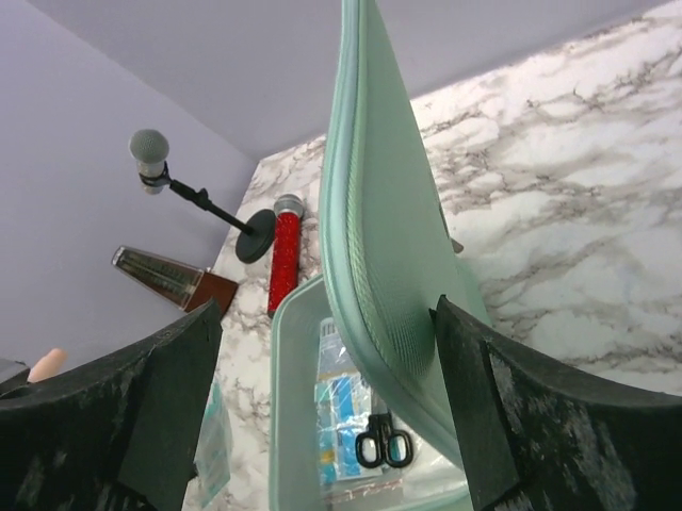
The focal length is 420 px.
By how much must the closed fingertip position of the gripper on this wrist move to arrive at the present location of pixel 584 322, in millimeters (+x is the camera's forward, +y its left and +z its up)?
(199, -208, -34)

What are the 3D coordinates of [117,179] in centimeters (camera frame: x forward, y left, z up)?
(80.5, 43.9, 15.2)

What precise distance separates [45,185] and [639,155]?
86.8cm

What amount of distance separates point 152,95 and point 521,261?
80.1cm

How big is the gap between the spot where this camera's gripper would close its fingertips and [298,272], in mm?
521

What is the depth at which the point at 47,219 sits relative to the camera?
2.377 ft

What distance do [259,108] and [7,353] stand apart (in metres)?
0.614

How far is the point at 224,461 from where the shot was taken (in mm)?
363

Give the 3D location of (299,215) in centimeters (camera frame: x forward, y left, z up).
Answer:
(71.6, 7.5, 7.2)

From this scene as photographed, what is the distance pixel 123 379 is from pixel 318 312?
0.419 metres

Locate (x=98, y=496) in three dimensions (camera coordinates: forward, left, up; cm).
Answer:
(7.6, 4.5, -4.4)

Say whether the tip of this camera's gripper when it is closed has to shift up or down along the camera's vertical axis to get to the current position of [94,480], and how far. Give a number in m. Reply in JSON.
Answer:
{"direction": "down", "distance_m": 0.020}

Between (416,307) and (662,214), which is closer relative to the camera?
(416,307)

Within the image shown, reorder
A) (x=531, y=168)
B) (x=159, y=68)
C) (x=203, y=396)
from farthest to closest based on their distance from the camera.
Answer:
(x=159, y=68), (x=531, y=168), (x=203, y=396)

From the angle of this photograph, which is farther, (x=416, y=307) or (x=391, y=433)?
(x=391, y=433)

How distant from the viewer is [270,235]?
769 mm

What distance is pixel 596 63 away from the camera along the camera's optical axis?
0.461 m

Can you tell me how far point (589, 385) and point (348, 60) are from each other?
0.116 metres

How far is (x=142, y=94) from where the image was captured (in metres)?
0.845

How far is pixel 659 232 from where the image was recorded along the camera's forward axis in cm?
34.0

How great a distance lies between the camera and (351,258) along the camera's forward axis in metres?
0.129

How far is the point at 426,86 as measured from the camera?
652 millimetres

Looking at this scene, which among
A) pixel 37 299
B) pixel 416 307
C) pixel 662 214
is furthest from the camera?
pixel 37 299

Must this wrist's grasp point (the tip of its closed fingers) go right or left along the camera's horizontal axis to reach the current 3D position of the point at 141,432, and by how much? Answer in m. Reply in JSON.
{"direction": "left", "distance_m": 0.038}

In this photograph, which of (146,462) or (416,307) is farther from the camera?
(416,307)

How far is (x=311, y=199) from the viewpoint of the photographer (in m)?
0.745

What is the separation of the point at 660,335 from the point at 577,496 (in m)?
0.316
